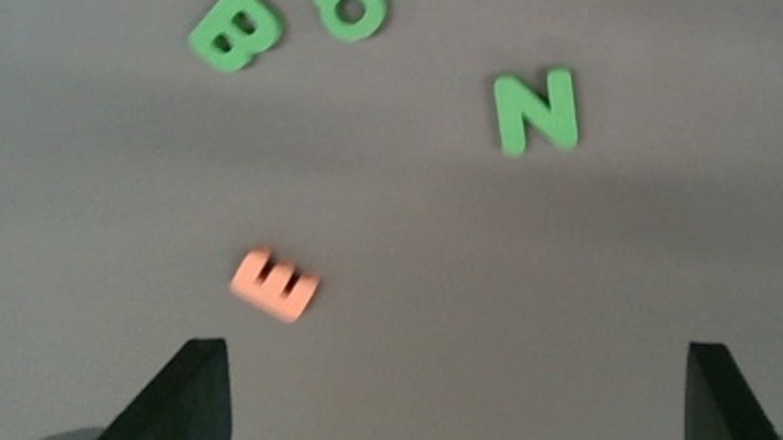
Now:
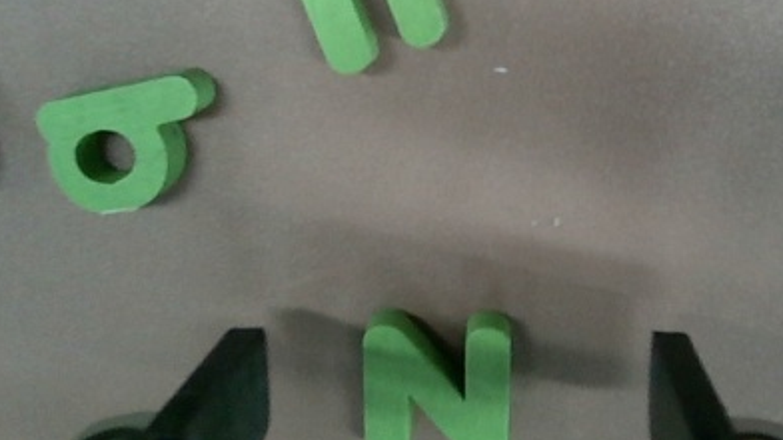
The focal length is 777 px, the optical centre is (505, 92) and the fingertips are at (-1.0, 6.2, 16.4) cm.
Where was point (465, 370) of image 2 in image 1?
[549, 94]
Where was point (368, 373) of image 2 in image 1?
[498, 104]
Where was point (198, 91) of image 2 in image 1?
out of view
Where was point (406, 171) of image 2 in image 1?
out of view
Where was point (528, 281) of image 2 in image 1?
[575, 45]
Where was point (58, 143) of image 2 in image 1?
[325, 6]
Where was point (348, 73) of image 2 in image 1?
out of view
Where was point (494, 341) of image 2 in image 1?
[562, 76]
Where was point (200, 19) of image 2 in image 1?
out of view
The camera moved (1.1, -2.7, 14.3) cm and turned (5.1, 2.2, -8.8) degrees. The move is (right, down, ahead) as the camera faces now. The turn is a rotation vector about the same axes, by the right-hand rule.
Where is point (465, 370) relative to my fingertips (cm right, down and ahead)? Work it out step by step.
Match in image 1: (549, 94)
Lens distortion: small
With the camera's turn undone = (549, 94) rotated by (-5.1, -2.2, 8.8) degrees = (513, 167)
Shift in y = 167 - 370 = -203 px
Pixels from centre = 167 - 92 = 75 px
Depth = (focal length · move down - pixels from centre · move ahead) / shift = (777 · (-2.7) - 75 · 14.3) / (-203) = (-2097.9 - 1072.5) / (-203) = -3170.4 / (-203) = 15.6 cm
Right of the camera = (x - centre x) · depth / focal length = (465 - 505) · 15.6 / 777 = -0.8 cm
Down from the camera = (y - centre y) · depth / focal length = (370 - 92) · 15.6 / 777 = 5.6 cm
Offset = (right, down, depth) - fingertips = (-0.8, 5.6, 15.6) - (-1.0, 6.2, 16.4) = (0.2, -0.6, -0.8) cm
Between the fingers? yes
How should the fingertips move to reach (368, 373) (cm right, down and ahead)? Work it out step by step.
Match in image 1: (498, 104)
Lens distortion: small
With the camera's turn undone = (498, 104) rotated by (-5.1, -2.2, 8.8) degrees = (461, 170)
Shift in y = 170 - 373 = -203 px
Pixels from centre = 170 - 92 = 78 px
Depth = (focal length · move down - pixels from centre · move ahead) / shift = (777 · (-2.7) - 78 · 14.3) / (-203) = (-2097.9 - 1115.4) / (-203) = -3213.3 / (-203) = 15.8 cm
Right of the camera = (x - centre x) · depth / focal length = (368 - 505) · 15.8 / 777 = -2.8 cm
Down from the camera = (y - centre y) · depth / focal length = (373 - 92) · 15.8 / 777 = 5.7 cm
Offset = (right, down, depth) - fingertips = (-2.8, 5.7, 15.8) - (-1.0, 6.2, 16.4) = (-1.8, -0.5, -0.6) cm
Between the fingers? yes
